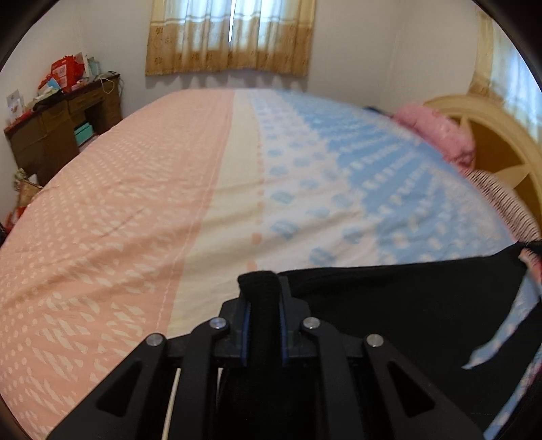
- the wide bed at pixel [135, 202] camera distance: 23 cm
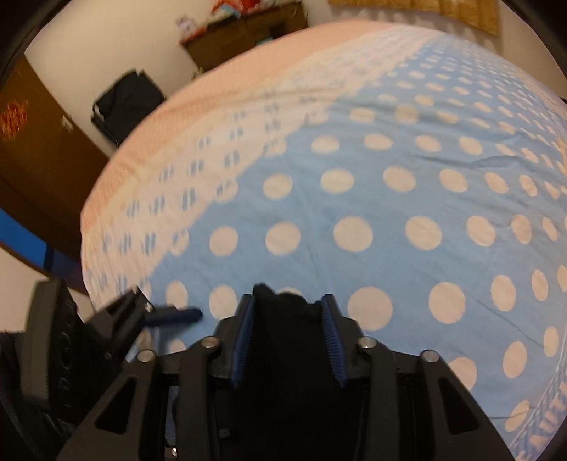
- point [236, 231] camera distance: 20 cm
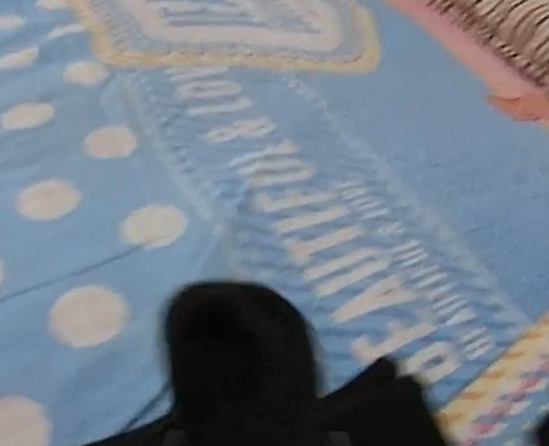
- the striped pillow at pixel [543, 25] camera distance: 60 cm
